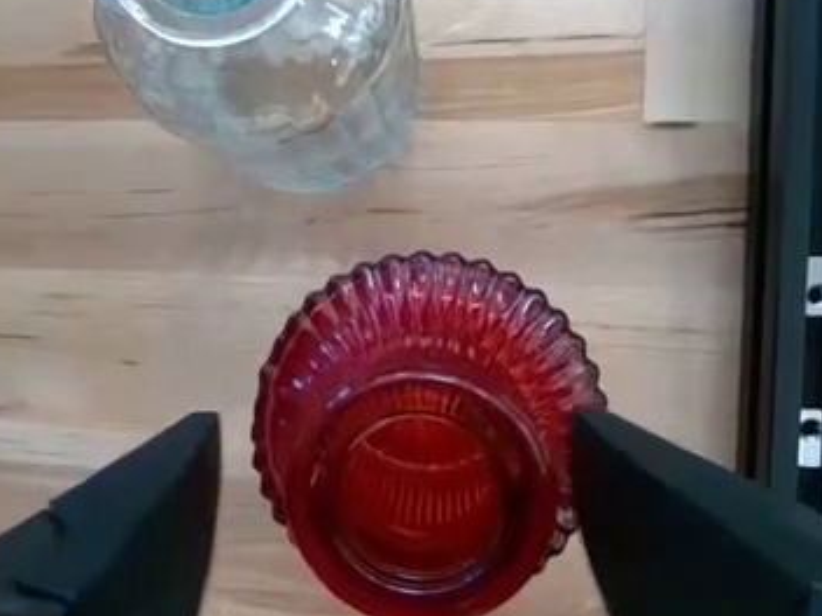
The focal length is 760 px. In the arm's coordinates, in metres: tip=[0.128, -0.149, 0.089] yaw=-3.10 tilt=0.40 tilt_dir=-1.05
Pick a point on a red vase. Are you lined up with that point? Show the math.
Red vase: pixel (428, 379)
Going straight down, the gripper lands at: (400, 440)
Error right in the image: about 0.004 m
Error up in the image: about 0.010 m
Image right, in the arm's axes = (cos(yaw), sin(yaw)) = (cos(-3.10), sin(-3.10)) = (-0.999, -0.042)
Image up, in the arm's axes = (-sin(yaw), cos(yaw)) = (0.042, -0.999)
Move = error right * image right + error up * image up = 0.004 * (-0.999, -0.042) + 0.010 * (0.042, -0.999) = (-0.004, -0.010) m
Goal = tip + move = (0.128, -0.149) + (-0.004, -0.010) = (0.124, -0.159) m
Length of the move = sqrt((-0.004)^2 + (-0.010)^2) = 0.011 m
Lined up (within 0.02 m)? 0.011 < 0.02, so yes
